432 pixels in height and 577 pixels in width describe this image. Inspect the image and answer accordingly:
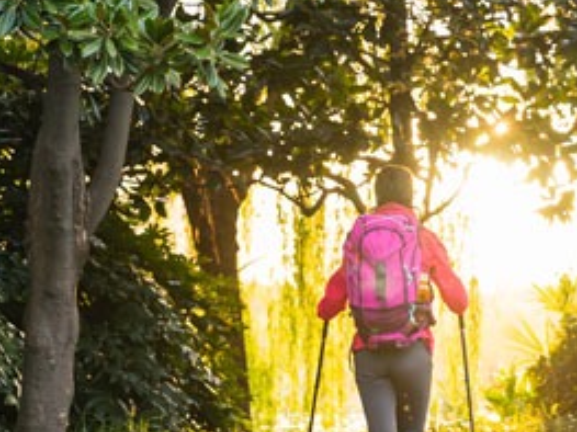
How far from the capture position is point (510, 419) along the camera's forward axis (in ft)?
59.1

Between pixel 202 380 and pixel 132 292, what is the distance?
1.28 metres

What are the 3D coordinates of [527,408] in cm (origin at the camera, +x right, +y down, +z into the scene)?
(273, 221, 1926)

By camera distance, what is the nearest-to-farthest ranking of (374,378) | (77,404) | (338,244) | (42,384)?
1. (374,378)
2. (42,384)
3. (77,404)
4. (338,244)

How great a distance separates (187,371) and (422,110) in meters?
3.45

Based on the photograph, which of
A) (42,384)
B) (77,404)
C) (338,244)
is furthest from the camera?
(338,244)

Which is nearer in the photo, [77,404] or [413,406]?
[413,406]

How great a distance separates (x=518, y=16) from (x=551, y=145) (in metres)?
1.41

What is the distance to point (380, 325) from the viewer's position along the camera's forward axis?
927 cm

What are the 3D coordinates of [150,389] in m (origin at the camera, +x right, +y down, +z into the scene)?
(-1.25, 1.58, 15.61)

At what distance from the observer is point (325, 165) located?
1636 cm

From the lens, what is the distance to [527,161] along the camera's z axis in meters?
15.0

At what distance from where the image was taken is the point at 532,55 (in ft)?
47.8

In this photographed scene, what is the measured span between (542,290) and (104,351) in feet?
22.5

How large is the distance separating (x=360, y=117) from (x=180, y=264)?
244 centimetres

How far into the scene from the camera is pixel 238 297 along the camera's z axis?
18290mm

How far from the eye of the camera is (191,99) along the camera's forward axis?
16.5 m

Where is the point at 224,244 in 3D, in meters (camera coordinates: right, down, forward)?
(-0.71, 0.32, 19.26)

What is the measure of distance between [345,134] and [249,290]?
4251 millimetres

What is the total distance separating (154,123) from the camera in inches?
621

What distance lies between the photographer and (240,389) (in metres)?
17.6

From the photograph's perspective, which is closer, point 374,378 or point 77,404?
point 374,378
